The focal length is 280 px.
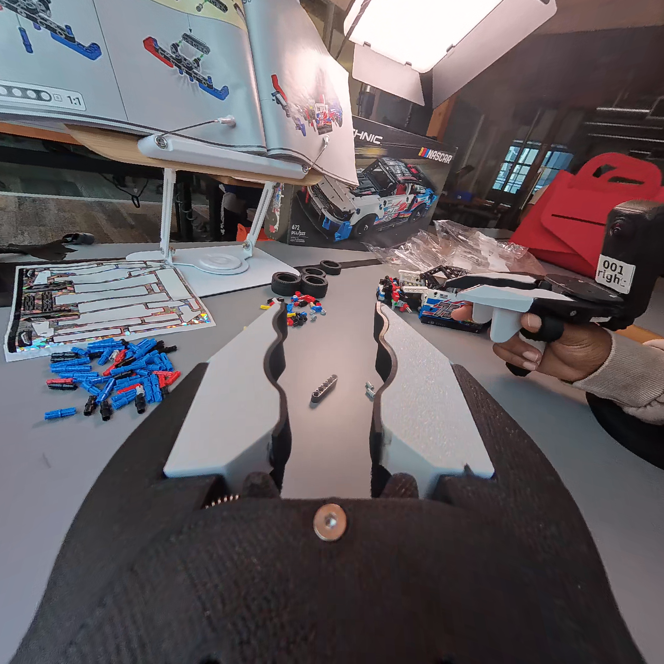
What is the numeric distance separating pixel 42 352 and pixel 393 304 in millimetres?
402

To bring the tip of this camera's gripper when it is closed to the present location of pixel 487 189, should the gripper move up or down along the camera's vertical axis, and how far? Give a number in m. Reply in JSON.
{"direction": "up", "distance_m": 2.277}

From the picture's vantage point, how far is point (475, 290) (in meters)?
0.273

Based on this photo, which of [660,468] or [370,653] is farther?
[660,468]

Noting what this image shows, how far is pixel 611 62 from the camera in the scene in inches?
130.35

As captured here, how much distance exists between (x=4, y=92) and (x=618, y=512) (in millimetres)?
576

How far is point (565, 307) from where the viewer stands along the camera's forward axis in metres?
0.253

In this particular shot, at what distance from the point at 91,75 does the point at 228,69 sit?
13.6 cm

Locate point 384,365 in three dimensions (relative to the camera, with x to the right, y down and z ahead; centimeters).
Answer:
(2.0, 1.3, 10.5)

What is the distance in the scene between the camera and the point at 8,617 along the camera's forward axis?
11.7cm

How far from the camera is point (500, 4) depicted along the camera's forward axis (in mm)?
453

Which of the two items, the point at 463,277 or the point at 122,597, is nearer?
the point at 122,597

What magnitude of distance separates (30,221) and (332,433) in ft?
10.135

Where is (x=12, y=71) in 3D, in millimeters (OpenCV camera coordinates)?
(-244, -199, 213)

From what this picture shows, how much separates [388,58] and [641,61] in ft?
16.642

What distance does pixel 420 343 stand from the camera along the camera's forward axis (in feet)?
0.338

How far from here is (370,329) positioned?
1.261 ft

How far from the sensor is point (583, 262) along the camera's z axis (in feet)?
2.763

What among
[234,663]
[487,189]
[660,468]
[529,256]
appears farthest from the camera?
[487,189]

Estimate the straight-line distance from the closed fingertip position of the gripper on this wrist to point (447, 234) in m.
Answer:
0.622

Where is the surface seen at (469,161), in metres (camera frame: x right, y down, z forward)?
(2.136, -2.653, 4.339)

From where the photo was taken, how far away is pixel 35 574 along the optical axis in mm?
129

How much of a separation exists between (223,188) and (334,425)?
2240mm

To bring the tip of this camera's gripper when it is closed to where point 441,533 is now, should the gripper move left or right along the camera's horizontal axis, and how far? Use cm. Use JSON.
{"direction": "right", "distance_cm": 1.9}

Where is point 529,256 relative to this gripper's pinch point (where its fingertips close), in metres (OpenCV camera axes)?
(0.459, -0.162, 0.496)

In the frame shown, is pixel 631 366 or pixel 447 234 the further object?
pixel 447 234

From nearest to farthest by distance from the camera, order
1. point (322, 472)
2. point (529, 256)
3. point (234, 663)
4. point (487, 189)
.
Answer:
point (234, 663) → point (322, 472) → point (529, 256) → point (487, 189)
